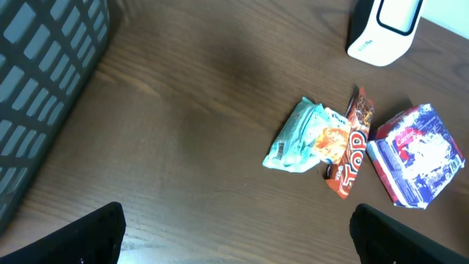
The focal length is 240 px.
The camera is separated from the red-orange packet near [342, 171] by 352 millimeters.
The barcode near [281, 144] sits 249 millimeters from the gripper's fingertips.
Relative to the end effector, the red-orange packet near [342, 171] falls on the right.
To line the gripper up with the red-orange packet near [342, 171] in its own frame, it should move 157 millimeters right and 135 millimeters down.
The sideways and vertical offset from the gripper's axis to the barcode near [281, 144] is 62 millimeters right and 90 millimeters down.
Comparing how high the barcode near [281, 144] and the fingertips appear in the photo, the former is higher.
